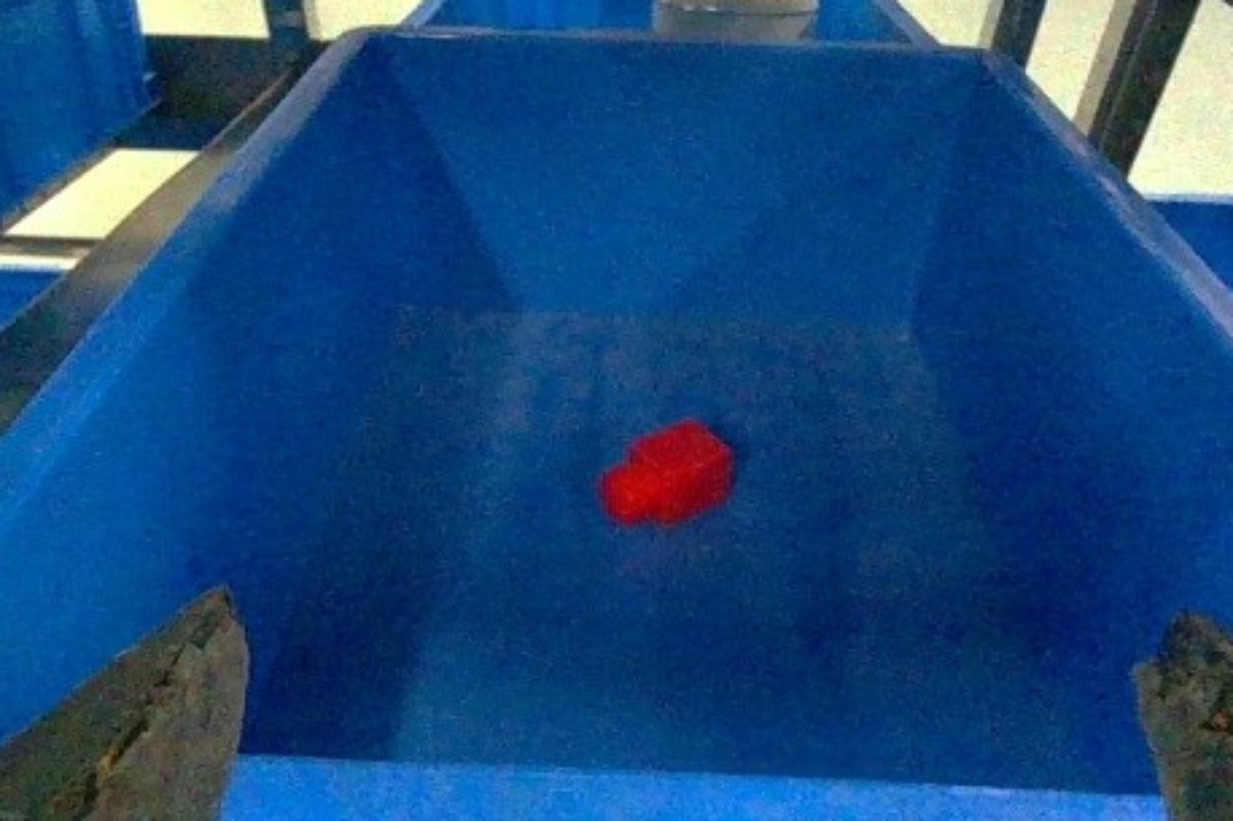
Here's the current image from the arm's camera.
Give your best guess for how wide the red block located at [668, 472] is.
4.4 centimeters

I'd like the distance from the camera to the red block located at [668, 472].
49.3 centimeters

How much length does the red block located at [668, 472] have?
6.7 centimeters

